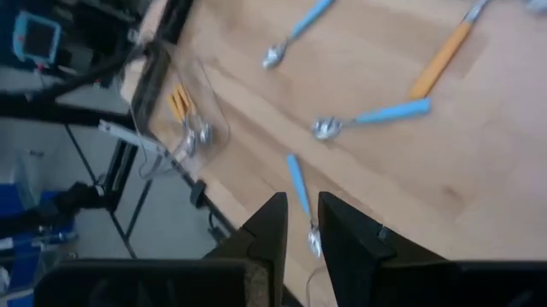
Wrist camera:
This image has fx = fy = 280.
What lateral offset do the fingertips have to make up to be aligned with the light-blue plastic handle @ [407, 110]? 15.0 centimetres right, more or less.
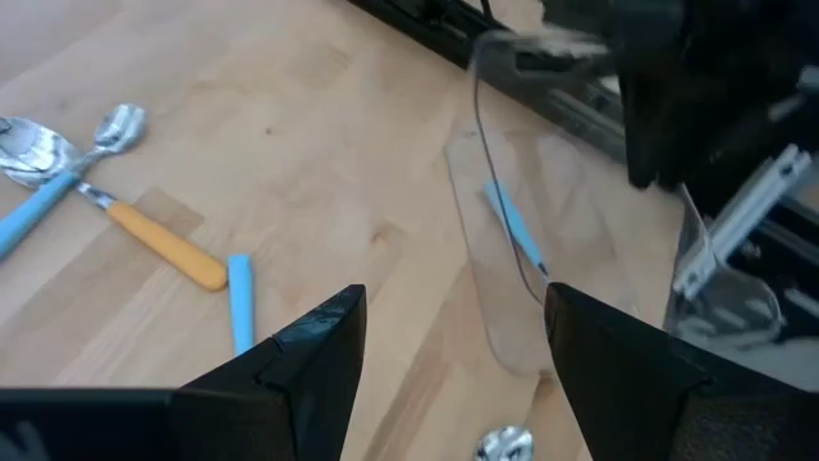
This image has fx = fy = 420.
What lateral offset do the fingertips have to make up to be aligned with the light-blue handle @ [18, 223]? 27.0 centimetres left, more or less.
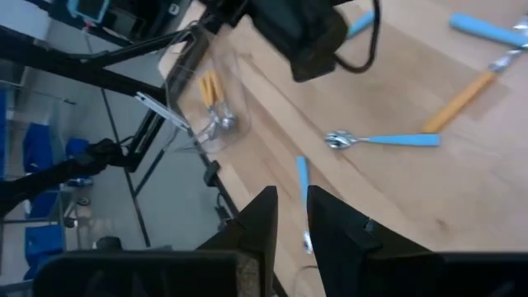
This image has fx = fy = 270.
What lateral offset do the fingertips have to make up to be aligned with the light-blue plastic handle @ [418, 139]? 18.9 centimetres right, more or less.
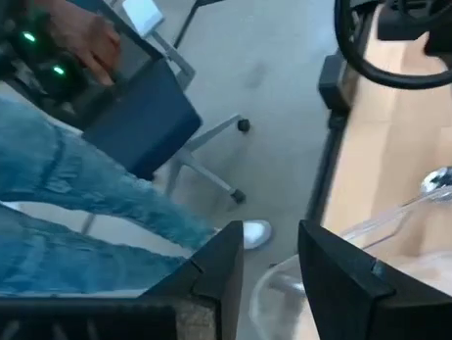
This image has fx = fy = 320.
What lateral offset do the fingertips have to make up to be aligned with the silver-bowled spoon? 17.8 centimetres right, more or less.
